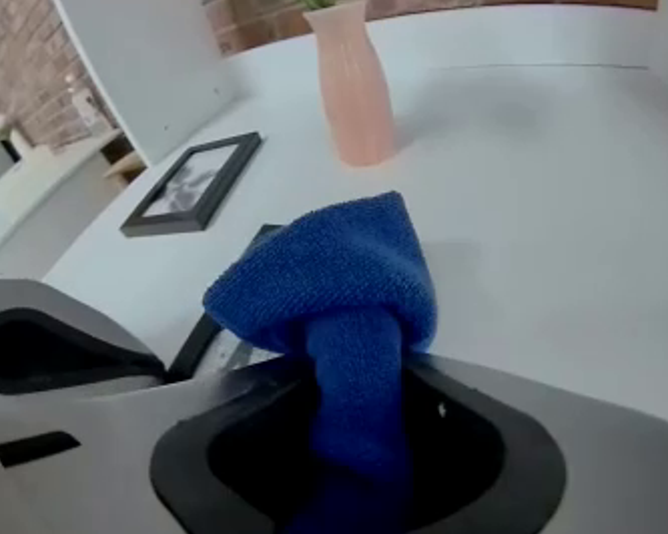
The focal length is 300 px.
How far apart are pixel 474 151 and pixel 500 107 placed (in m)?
0.090

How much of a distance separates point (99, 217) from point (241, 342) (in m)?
0.335

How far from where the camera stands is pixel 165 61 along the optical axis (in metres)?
0.365

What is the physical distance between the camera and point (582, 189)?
0.166 metres

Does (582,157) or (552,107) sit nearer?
(582,157)

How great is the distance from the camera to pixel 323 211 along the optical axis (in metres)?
0.100

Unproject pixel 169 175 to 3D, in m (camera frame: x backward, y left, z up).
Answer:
(-0.325, 0.195, 0.100)

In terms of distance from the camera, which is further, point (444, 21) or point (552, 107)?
point (444, 21)

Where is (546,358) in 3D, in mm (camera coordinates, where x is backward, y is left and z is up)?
(-121, -95, -46)

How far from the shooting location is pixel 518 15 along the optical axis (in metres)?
0.259

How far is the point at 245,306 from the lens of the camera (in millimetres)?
98

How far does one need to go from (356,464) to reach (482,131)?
0.266 metres

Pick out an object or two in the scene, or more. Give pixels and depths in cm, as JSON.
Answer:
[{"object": "blue cloth", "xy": [317, 278], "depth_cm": 9.4}]

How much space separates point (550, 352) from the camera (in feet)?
0.401

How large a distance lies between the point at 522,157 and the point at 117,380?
29.8cm

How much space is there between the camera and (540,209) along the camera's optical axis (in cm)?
16.9

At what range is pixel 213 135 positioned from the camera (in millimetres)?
406

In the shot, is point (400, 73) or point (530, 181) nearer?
point (530, 181)
